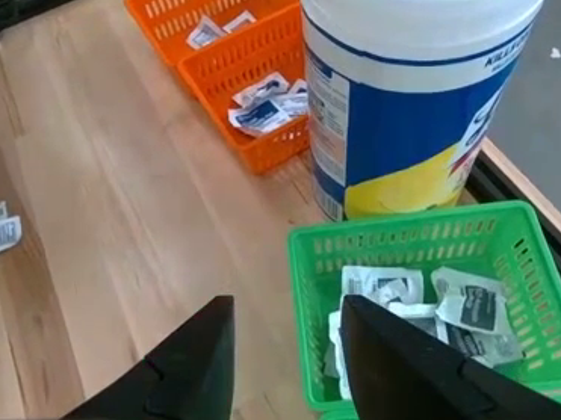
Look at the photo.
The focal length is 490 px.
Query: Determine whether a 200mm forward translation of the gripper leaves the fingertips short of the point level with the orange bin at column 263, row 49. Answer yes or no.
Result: Yes
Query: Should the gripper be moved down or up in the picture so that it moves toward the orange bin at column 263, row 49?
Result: Up
